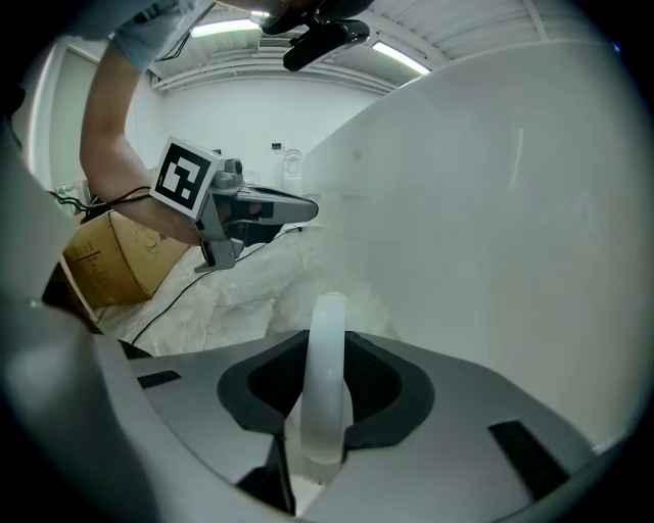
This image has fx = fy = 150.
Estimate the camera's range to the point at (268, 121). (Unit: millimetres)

Its depth is about 2190 mm.

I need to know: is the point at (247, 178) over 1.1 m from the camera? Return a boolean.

True

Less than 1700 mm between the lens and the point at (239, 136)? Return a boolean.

False

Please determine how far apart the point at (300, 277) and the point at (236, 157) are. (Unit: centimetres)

Around 299.6 cm.

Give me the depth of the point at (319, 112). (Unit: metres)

The depth is 2.334 m.

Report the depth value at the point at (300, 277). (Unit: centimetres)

Depth: 70.5 cm.

